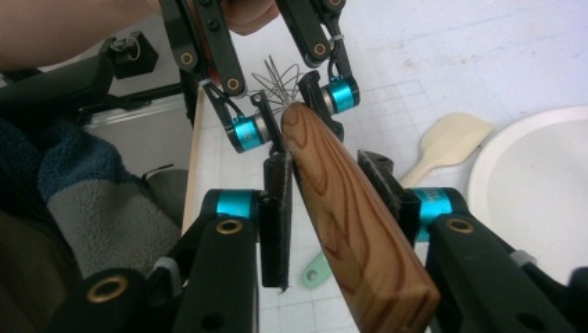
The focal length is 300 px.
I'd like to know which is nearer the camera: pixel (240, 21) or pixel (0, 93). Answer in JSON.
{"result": "pixel (240, 21)"}
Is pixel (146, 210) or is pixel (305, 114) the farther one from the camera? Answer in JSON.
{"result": "pixel (146, 210)"}
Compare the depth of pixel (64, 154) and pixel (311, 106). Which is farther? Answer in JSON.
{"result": "pixel (64, 154)"}
